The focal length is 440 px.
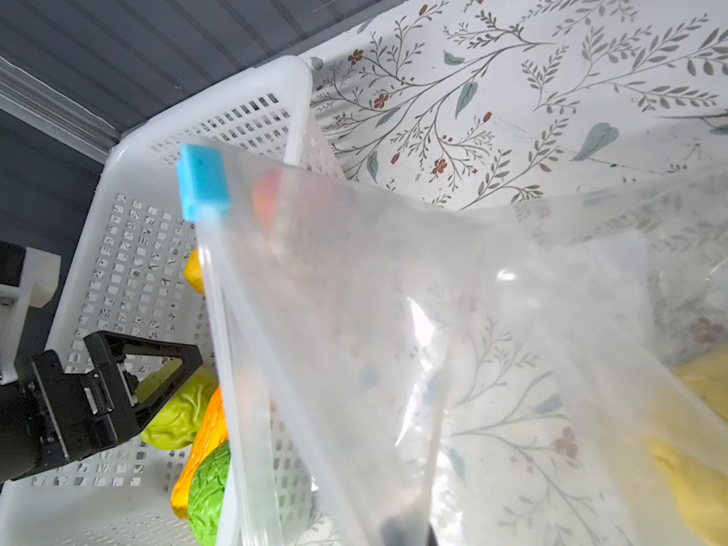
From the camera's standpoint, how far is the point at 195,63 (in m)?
0.637

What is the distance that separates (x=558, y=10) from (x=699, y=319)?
24.7 centimetres

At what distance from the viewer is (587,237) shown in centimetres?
26.2

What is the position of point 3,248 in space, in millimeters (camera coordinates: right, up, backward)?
(-238, 14, -318)

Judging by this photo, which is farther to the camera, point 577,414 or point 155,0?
point 155,0

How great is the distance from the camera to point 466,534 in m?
0.248

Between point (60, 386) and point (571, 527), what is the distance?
308 millimetres

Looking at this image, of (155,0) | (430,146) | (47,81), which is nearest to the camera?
(430,146)

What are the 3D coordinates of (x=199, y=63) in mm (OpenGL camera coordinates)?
(-219, 266, -635)

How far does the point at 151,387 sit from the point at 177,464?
0.417ft

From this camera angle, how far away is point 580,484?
0.222 meters

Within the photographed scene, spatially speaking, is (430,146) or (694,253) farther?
(430,146)

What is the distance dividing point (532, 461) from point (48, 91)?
2.719ft

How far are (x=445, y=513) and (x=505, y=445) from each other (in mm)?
54

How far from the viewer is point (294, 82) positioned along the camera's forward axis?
0.319 metres

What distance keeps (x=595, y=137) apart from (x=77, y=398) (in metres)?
0.368

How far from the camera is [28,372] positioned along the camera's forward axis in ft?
0.924

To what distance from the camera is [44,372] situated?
280 millimetres

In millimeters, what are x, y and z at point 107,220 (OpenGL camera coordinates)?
(-238, 44, -440)

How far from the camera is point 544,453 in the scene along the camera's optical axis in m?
0.237

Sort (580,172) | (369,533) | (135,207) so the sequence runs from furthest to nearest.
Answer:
(135,207)
(580,172)
(369,533)

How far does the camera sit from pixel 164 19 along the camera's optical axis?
1.899 feet

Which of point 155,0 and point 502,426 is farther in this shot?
point 155,0
